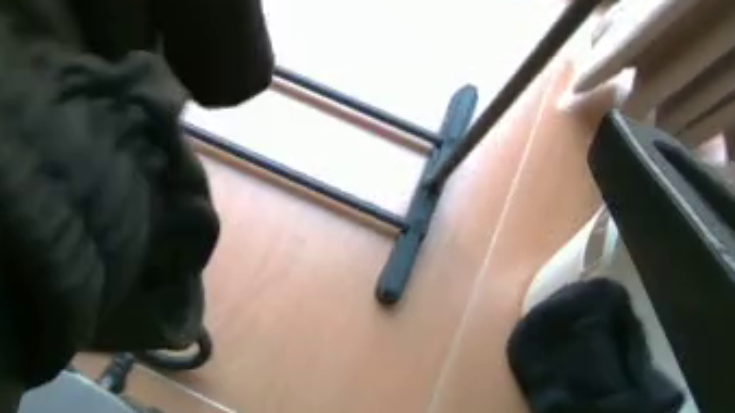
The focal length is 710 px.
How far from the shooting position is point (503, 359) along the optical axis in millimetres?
1146

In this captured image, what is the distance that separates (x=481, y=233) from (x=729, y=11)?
477mm

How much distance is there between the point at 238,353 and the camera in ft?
3.502

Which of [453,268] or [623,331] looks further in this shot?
[453,268]

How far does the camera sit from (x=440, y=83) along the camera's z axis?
1.267 m

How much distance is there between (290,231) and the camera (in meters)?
1.135

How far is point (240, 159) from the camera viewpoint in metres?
1.152

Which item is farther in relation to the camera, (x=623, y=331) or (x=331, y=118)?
(x=331, y=118)

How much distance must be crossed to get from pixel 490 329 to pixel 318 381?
11.29 inches

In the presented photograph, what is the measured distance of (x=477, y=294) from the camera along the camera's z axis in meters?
1.169

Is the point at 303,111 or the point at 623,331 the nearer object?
the point at 623,331

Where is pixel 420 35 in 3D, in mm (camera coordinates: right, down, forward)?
(94, -311, 1287)

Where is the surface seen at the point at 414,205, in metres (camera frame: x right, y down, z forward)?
(0.073, -0.003, 1.166)

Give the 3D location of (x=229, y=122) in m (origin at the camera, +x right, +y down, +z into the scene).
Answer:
(-0.235, -0.142, 1.172)

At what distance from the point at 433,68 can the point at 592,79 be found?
0.267m

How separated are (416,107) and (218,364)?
0.548 metres

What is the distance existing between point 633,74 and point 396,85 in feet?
1.305

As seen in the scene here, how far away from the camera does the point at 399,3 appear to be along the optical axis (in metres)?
1.298

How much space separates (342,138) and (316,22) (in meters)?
0.226

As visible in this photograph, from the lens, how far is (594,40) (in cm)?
129.0

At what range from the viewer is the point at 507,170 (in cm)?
124.6
